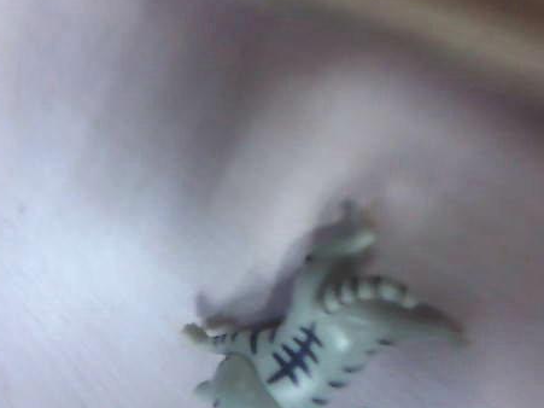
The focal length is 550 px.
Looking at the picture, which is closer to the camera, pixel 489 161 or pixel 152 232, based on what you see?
pixel 489 161

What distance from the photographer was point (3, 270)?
160 mm

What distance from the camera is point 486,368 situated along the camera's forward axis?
0.109 m

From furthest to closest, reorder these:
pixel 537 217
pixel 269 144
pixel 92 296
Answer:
pixel 92 296
pixel 269 144
pixel 537 217

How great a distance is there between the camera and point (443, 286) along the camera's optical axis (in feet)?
0.364

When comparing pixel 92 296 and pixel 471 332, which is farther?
pixel 92 296

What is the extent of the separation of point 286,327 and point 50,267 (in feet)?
0.238

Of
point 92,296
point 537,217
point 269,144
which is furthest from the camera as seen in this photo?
point 92,296

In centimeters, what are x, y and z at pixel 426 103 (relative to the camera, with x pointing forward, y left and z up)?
(10.9, -3.1, 2.0)

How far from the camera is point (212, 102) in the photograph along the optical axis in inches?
5.03

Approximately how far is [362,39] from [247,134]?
0.107 feet

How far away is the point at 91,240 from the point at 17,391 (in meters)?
0.055

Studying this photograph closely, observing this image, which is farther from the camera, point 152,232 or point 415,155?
point 152,232

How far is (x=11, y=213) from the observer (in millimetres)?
156

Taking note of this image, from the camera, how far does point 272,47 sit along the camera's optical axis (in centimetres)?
12.1

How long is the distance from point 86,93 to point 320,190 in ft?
0.221

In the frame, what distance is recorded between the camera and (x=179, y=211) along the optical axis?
0.134 meters

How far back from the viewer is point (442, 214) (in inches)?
4.32

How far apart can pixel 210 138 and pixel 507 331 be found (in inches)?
2.99

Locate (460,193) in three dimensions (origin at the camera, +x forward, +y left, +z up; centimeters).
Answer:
(10.8, -3.7, 0.2)

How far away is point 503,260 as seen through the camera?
0.348ft

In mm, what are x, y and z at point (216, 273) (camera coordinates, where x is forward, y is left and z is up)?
(132, 13, -17)
